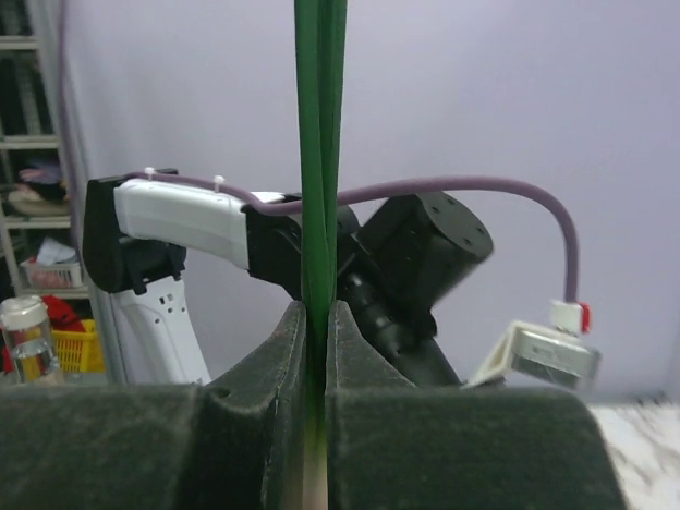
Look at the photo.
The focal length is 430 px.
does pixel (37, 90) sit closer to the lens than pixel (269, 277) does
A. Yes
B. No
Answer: B
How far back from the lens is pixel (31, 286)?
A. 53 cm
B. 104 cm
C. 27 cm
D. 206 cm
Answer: D
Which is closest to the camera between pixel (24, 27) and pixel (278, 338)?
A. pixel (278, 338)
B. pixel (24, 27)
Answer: A
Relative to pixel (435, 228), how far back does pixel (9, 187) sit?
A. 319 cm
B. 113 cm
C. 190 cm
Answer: C
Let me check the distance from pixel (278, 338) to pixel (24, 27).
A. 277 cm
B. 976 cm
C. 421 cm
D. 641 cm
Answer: A
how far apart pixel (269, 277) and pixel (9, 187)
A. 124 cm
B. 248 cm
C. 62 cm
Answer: B
